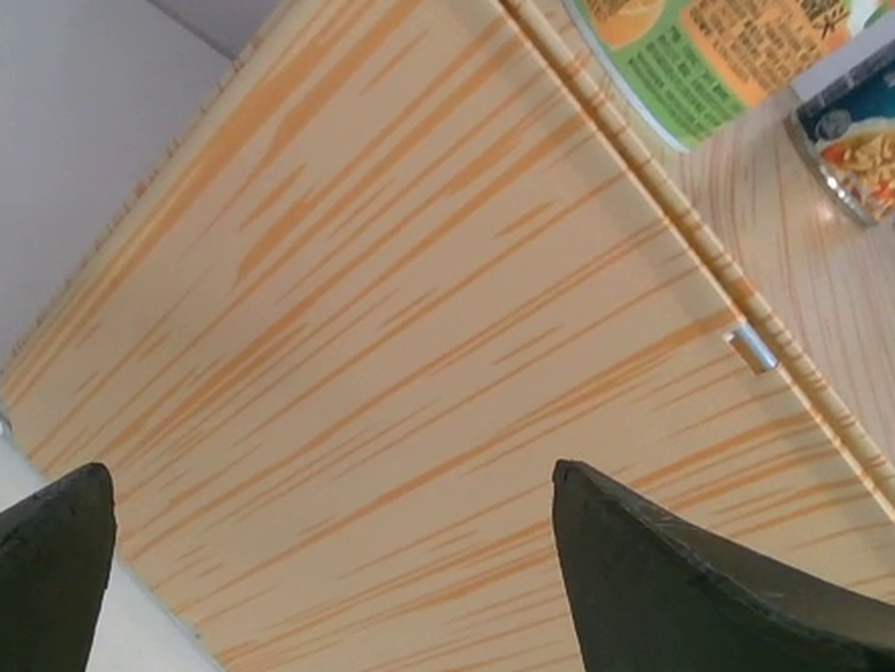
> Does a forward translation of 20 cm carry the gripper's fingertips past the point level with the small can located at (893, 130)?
no
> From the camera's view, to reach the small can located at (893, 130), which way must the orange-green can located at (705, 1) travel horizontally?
right
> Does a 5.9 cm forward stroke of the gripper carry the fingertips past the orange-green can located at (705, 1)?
no
